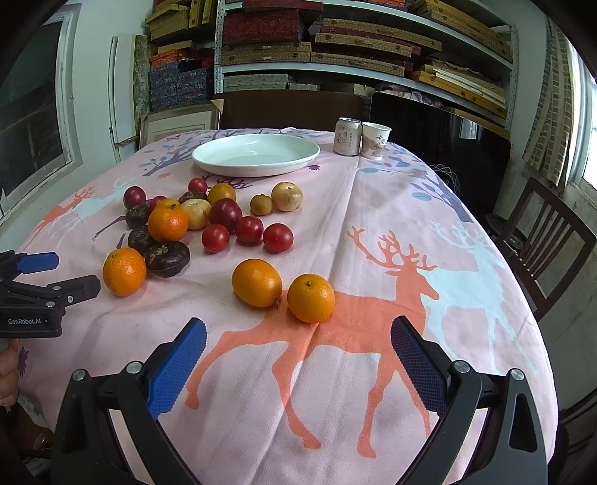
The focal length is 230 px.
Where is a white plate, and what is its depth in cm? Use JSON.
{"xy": [260, 154], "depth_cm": 46.5}
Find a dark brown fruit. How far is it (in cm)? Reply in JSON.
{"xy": [166, 260], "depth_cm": 18.6}
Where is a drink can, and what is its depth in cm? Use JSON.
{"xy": [347, 140], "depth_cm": 48.3}
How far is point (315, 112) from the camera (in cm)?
109.8
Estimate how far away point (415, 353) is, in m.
0.081
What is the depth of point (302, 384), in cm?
13.1
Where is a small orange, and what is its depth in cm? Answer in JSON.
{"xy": [312, 299], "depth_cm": 15.4}
